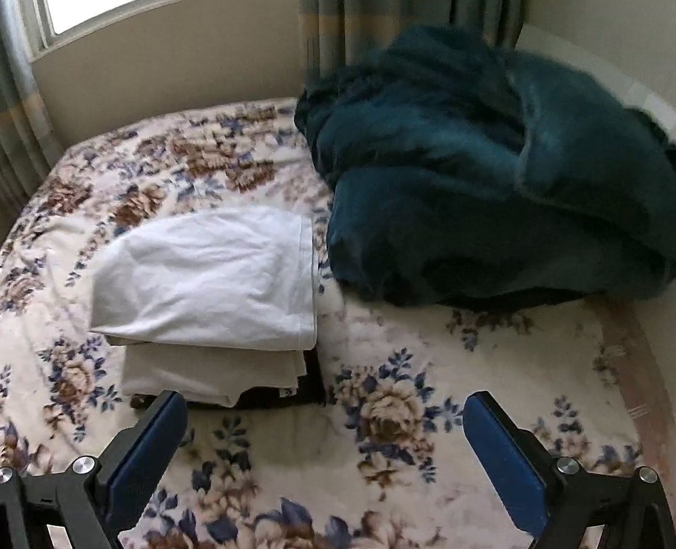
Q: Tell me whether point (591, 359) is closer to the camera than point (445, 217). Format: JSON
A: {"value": false}
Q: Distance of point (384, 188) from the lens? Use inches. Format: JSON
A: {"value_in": 17.8}
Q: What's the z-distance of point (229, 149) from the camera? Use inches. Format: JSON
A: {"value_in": 31.0}
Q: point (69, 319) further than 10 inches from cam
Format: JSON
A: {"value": true}
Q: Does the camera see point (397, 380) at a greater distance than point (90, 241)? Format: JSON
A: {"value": false}
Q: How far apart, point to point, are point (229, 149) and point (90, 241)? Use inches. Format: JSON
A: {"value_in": 16.3}
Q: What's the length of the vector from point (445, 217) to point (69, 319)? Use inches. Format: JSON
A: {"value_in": 24.9}
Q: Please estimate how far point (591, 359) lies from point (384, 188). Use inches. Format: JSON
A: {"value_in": 20.0}
